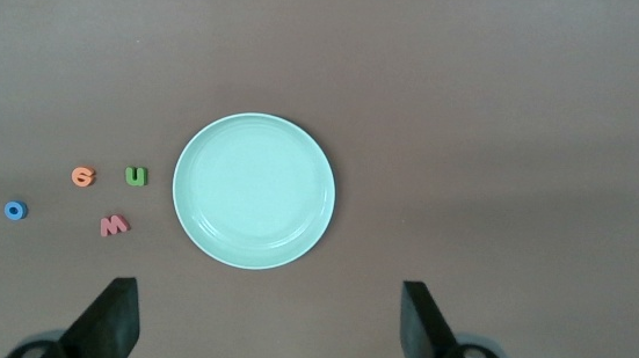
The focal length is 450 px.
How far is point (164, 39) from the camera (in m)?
0.548
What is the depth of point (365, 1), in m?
0.530
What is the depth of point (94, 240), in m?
0.594
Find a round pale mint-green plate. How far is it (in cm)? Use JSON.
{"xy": [255, 190], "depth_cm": 56.6}
